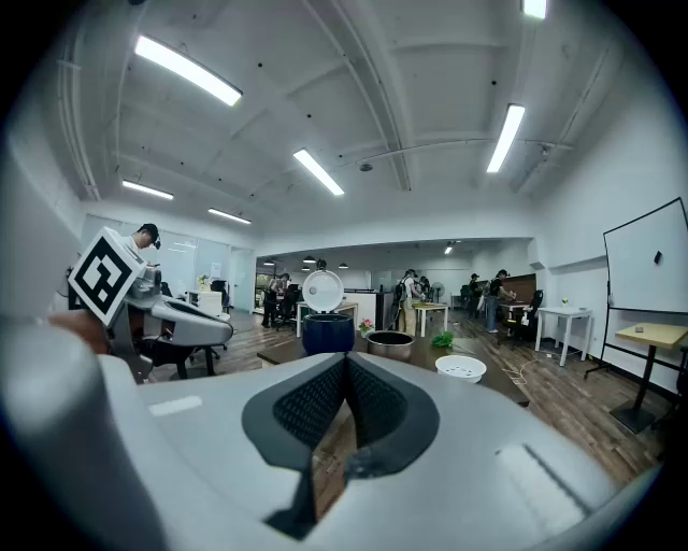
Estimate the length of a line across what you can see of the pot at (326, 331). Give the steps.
Physical size: about 25.6 cm
Edge pixels: (303, 334), (354, 334)
Apparent size = 354 - 303 = 51 px
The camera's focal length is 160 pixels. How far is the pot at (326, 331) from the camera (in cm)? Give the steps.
Depth = focal length * physical size / apparent size = 160 * 25.6 / 51 = 80.3 cm
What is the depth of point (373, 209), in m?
3.733
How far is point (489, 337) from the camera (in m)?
2.717
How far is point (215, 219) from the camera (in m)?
4.289
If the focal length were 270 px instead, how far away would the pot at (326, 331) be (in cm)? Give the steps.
Depth = focal length * physical size / apparent size = 270 * 25.6 / 51 = 135.5 cm
